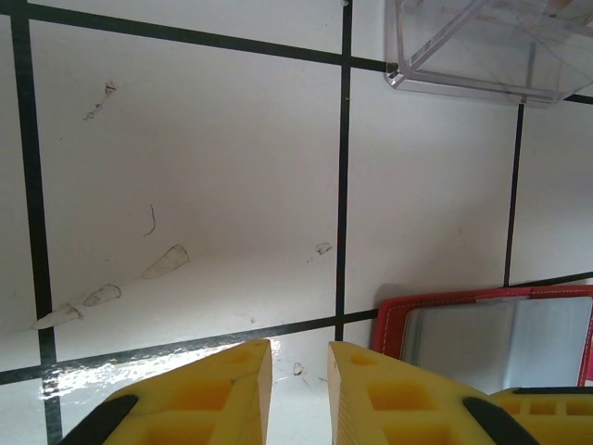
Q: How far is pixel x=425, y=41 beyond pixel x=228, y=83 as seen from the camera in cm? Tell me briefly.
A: Estimated 3.0 cm.
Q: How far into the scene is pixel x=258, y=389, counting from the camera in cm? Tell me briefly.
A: Somewhere near 7.0 cm.
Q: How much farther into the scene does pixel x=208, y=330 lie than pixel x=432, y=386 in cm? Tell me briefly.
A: Around 6.0 cm, I think.
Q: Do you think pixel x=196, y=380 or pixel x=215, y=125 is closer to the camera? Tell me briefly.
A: Pixel x=196, y=380 is closest.
